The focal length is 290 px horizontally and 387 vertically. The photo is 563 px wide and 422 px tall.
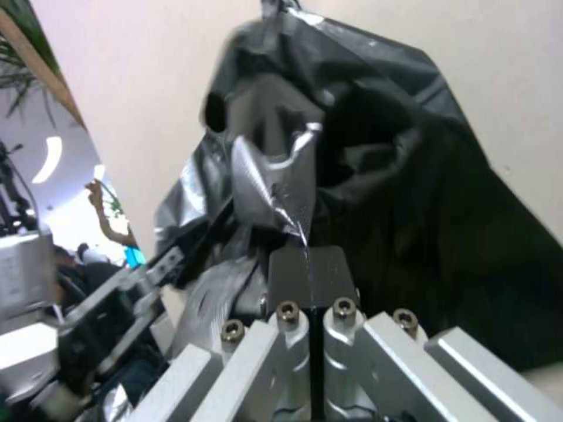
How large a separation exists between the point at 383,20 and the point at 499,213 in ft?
0.850

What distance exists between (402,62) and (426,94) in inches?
1.86

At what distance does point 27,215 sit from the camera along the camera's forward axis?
1.056 m

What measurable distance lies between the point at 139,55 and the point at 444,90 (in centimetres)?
60.2

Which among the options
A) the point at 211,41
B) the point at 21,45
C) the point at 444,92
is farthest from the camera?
the point at 21,45

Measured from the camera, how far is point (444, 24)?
39.8cm

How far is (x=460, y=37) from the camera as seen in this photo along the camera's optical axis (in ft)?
1.293

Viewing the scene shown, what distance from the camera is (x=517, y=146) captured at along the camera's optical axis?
1.303 feet

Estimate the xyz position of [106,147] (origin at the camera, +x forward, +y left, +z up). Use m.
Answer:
(0.734, 0.456, 0.129)

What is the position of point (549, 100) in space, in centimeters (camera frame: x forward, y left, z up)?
(37.3, -35.4, 11.3)

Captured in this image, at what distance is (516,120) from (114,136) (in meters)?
0.815

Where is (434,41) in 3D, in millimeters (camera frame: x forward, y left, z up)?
(407, -221, 187)

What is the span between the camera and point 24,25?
1.013 metres

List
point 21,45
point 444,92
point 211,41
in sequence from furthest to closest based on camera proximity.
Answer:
point 21,45
point 211,41
point 444,92

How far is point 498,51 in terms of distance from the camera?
382 millimetres

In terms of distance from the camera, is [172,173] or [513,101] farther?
[172,173]

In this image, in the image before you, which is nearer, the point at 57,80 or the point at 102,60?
the point at 102,60

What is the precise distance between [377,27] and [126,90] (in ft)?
1.832

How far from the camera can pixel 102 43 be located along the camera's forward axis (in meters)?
0.660

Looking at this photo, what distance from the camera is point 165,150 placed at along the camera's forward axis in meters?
0.656

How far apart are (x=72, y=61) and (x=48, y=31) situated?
3.54 inches

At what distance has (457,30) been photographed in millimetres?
394
